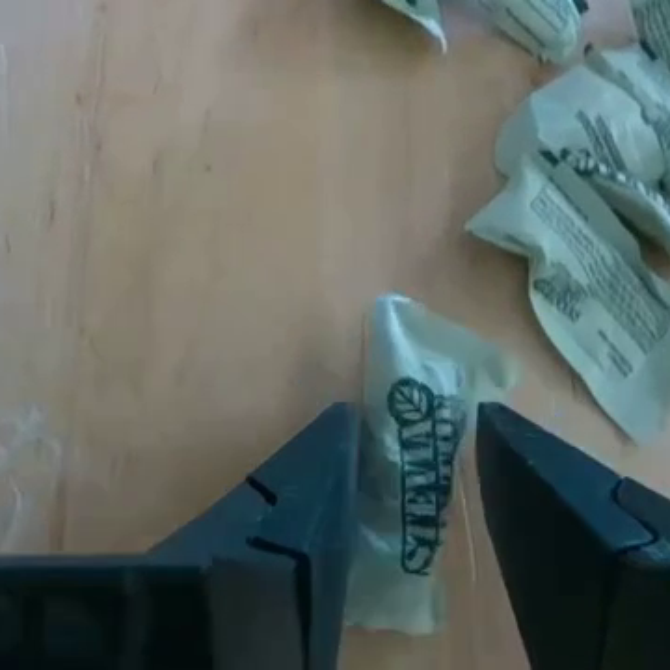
i need the depth for the packet seen at x=436, y=371
[metres] A rough figure will do. Just the number. 0.10
